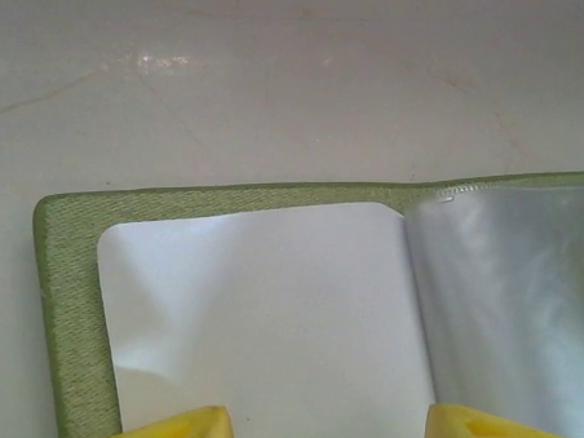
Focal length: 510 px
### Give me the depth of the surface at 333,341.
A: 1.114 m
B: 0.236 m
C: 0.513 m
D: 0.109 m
D

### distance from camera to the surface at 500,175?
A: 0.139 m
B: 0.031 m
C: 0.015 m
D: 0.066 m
A

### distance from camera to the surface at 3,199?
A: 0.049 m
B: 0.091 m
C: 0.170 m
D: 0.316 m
B

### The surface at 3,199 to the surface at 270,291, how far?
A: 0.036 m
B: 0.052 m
B

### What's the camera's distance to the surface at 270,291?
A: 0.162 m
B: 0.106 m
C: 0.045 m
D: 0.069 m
B

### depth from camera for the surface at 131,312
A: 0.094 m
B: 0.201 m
A

